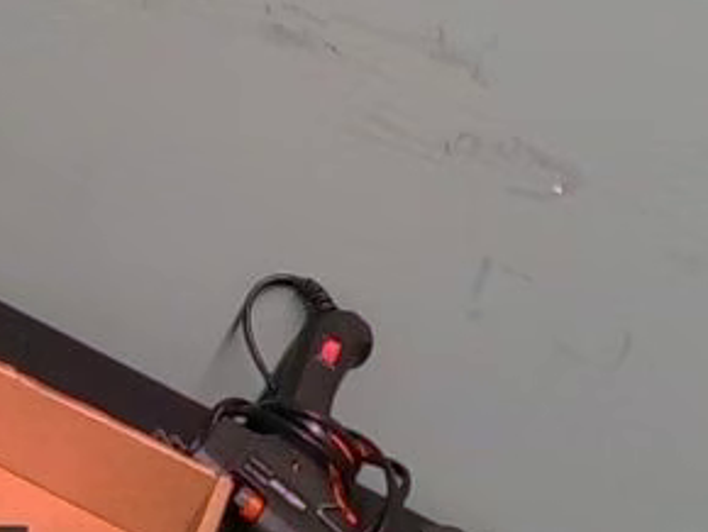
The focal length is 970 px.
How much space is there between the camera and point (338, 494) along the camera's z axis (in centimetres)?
36.0

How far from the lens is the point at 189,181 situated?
0.408 metres

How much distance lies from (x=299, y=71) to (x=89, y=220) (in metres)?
0.116

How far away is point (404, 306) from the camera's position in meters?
0.420

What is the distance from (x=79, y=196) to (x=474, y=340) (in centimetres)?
18.3

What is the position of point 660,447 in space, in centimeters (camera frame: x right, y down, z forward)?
(12.6, 7.7, 43.0)

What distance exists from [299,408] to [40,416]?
96 millimetres

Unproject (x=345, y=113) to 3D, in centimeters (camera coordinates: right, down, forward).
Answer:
(-0.4, -6.1, 39.2)

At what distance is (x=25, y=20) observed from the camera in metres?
0.391

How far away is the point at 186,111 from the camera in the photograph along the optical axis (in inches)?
15.64

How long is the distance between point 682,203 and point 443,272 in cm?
9.4

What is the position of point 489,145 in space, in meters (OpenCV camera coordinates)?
(0.052, -0.047, 0.391)

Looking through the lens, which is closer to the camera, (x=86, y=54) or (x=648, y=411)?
(x=86, y=54)

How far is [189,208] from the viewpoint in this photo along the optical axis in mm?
413

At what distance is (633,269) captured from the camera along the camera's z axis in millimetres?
403

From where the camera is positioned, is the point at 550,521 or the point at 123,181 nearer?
the point at 123,181

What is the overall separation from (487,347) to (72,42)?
218 millimetres

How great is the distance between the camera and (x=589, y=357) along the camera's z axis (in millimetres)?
419

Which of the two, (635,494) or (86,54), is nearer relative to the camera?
(86,54)

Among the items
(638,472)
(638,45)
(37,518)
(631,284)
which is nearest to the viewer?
(37,518)

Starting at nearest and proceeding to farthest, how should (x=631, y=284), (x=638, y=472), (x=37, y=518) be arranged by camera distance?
(x=37, y=518) < (x=631, y=284) < (x=638, y=472)

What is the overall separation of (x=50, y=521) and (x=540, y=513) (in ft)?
0.738

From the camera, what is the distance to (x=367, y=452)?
0.381 m
